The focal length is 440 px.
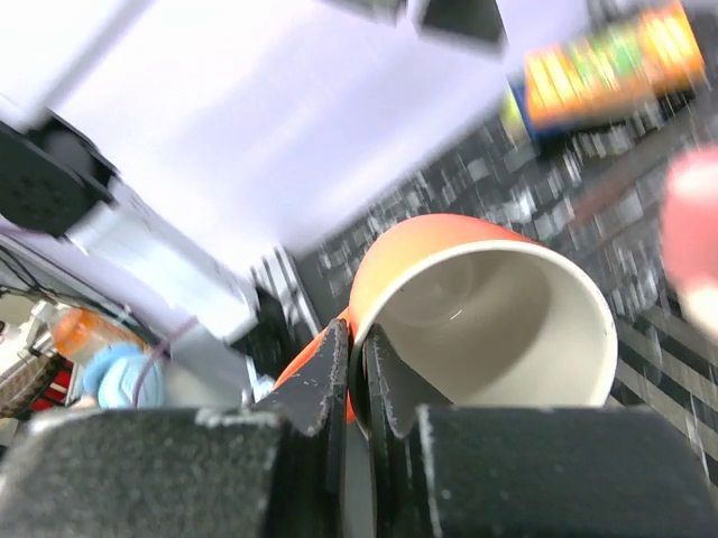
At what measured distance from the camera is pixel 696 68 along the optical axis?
20.34 inches

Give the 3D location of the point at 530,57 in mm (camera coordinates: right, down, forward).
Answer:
(308, -400, 804)

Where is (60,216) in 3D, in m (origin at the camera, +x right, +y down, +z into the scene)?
(-0.249, -0.047, 0.357)

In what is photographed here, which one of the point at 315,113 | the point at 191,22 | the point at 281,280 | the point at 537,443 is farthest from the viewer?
the point at 281,280

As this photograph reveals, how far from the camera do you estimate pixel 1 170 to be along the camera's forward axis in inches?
12.81

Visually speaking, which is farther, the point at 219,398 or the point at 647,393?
the point at 219,398

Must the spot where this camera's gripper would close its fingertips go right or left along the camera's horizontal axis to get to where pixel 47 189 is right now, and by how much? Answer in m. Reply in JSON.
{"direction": "left", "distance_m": 0.247}

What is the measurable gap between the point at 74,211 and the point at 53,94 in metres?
0.09

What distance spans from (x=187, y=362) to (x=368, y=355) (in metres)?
0.77

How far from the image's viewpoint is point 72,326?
793mm

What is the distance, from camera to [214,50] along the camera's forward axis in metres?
0.64

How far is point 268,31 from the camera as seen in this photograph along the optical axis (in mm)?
645

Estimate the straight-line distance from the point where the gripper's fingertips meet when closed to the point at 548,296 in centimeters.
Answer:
6.7

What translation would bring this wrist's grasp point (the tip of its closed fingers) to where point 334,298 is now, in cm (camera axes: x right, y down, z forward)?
(-4.2, 1.9, 53.5)

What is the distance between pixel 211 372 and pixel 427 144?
558 millimetres

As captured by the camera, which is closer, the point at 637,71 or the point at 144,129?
the point at 637,71

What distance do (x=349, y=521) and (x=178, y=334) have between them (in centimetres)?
54.7

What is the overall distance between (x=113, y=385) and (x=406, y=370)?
752 mm

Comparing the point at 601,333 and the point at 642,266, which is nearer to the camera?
the point at 601,333

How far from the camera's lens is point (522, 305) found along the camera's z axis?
0.556 feet

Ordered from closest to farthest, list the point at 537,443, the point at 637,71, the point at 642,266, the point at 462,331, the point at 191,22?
the point at 537,443
the point at 462,331
the point at 642,266
the point at 637,71
the point at 191,22

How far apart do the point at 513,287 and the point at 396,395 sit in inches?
4.08

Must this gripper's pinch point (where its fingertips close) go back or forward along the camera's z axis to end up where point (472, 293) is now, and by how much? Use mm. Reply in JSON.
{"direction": "forward", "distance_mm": 45}

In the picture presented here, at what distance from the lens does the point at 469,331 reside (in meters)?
0.19

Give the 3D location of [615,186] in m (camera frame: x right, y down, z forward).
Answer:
(0.309, -0.107, 0.534)

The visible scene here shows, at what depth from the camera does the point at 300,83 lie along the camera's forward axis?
2.296ft

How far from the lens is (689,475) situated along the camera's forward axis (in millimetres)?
30
